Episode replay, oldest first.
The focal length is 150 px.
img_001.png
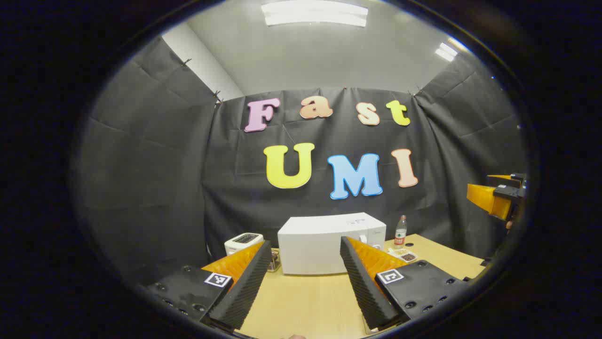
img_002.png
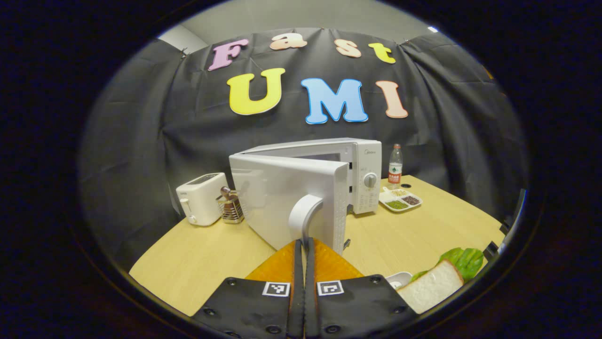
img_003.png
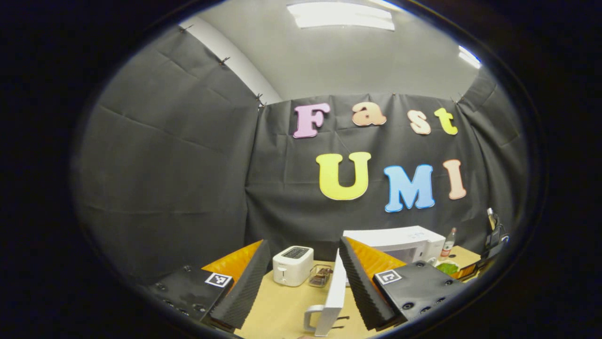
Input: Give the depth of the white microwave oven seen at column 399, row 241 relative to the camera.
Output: It's about 444 mm away.
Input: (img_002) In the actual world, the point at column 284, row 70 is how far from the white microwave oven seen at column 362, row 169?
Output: Straight line: 772 mm.
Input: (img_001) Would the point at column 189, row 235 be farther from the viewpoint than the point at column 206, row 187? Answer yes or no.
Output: no
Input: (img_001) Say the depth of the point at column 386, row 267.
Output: I'd say 71 mm.
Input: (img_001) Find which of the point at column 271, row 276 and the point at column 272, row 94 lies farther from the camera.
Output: Looks like the point at column 272, row 94.
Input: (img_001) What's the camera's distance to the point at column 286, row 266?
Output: Looks like 531 mm.
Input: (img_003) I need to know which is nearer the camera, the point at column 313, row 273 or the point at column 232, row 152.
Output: The point at column 313, row 273 sits closer.
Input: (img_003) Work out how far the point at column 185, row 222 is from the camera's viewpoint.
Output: About 558 mm from the camera.
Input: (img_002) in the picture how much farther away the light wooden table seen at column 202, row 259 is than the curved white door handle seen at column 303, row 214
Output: Around 143 mm deeper.
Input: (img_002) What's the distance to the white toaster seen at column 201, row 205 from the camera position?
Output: Roughly 438 mm.
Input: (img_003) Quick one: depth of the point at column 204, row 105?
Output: 722 mm, roughly.
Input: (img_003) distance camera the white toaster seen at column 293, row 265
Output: That's 495 mm.
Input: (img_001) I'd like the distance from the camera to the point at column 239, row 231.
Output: It's about 915 mm away.
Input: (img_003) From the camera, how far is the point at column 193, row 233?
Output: It's roughly 582 mm from the lens.
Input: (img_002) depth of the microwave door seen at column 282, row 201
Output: The camera is 206 mm from the microwave door seen at column 282, row 201.
